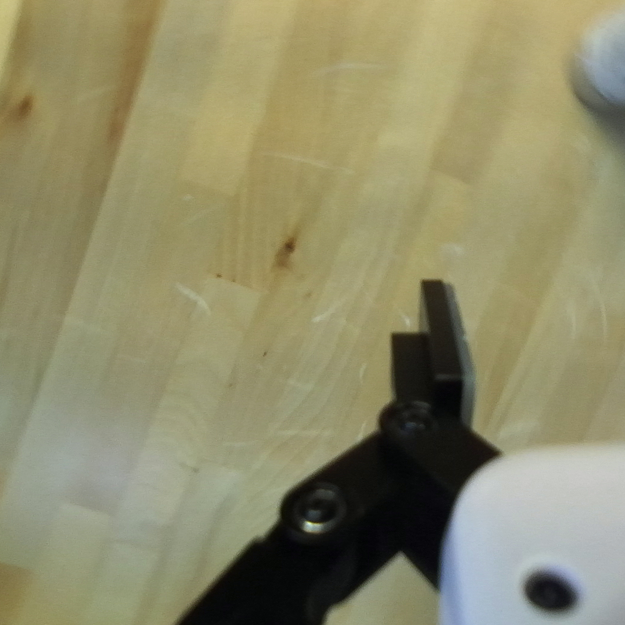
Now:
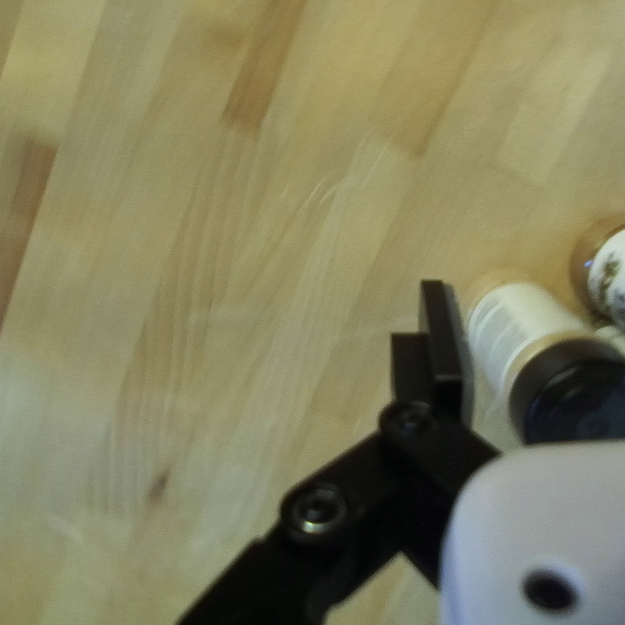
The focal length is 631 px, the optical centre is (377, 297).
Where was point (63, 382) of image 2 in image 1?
[199, 140]
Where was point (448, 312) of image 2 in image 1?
on the gripper
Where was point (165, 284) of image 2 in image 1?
[300, 37]
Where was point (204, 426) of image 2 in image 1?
[332, 190]
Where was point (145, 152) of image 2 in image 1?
out of view
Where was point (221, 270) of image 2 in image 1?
[353, 23]
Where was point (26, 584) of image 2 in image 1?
[149, 370]
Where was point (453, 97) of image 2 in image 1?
out of view
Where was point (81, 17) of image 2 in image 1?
out of view
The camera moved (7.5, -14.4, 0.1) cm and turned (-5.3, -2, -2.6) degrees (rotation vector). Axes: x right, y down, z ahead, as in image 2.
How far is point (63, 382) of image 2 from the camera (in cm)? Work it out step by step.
Same point in image 1: (199, 140)
Lens distortion: small
Corrected for the turn = (199, 140) rotated by (5.3, 2, 2.6) degrees = (227, 70)
Disparity in y = 70 - 382 = -312 px
Pixels from centre = 70 - 297 = -227 px
Depth = (focal length * move down - pixels from centre * move ahead) / disparity = (631 * (-14.4) - (-227) * 0.1) / (-312) = (-9086.4 - (-22.7)) / (-312) = -9063.7 / (-312) = 29.1 cm
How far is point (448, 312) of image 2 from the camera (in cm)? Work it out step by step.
Same point in image 1: it moves with the camera, so can't triangulate
Depth by eye ~ 12.7 cm
